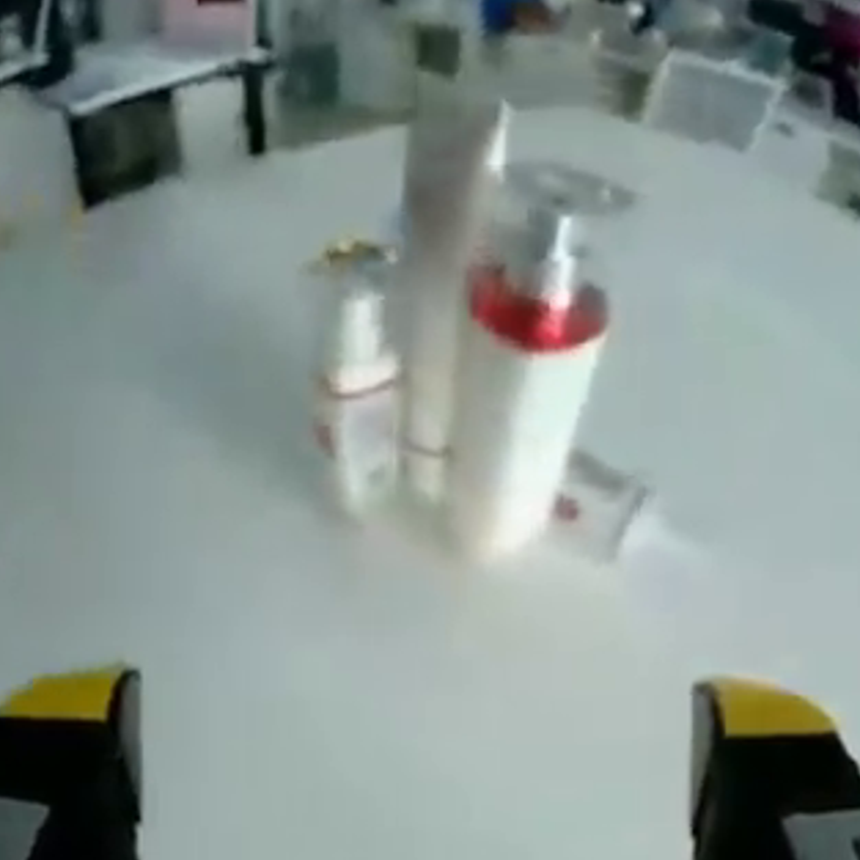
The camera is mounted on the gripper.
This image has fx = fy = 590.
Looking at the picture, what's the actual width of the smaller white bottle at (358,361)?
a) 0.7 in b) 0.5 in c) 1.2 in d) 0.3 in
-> c
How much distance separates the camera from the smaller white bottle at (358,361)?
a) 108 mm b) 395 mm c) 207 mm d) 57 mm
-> c
